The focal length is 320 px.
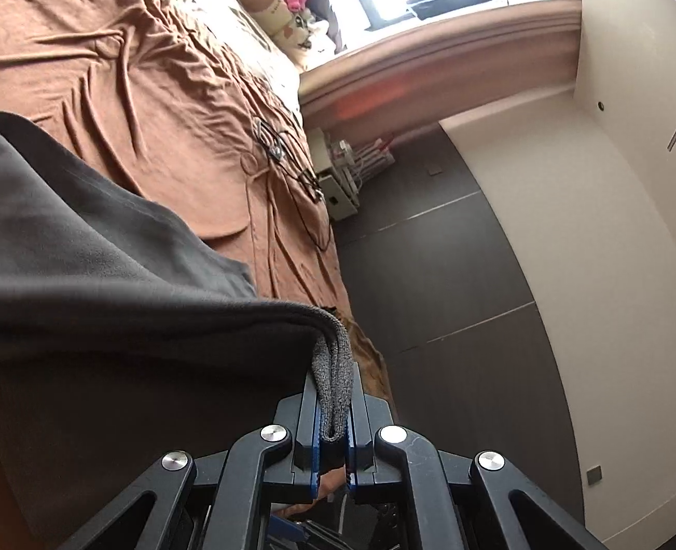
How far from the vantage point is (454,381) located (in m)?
1.444

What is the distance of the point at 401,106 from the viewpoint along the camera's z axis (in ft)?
5.566

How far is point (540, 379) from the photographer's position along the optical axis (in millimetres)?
1286

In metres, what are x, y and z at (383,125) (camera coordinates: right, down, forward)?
(0.283, -0.918, 1.800)

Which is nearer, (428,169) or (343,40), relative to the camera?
(343,40)

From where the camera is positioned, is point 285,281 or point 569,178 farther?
point 569,178

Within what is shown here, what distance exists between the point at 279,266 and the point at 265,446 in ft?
1.764

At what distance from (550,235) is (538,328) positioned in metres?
0.534

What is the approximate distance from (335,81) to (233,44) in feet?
2.615

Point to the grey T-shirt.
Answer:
(68, 259)

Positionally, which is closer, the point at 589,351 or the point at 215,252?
the point at 215,252

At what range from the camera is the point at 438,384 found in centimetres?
146.8

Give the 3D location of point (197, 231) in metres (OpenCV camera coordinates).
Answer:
(-0.187, -0.060, 0.396)

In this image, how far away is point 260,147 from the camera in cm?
64.7

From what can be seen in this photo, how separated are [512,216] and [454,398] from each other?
1045 millimetres

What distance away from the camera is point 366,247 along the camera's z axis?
1860 millimetres

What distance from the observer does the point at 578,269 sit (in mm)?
1379

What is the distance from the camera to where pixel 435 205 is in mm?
1799

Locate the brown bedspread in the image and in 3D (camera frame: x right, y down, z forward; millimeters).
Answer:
(130,83), at (-297, -284, 330)
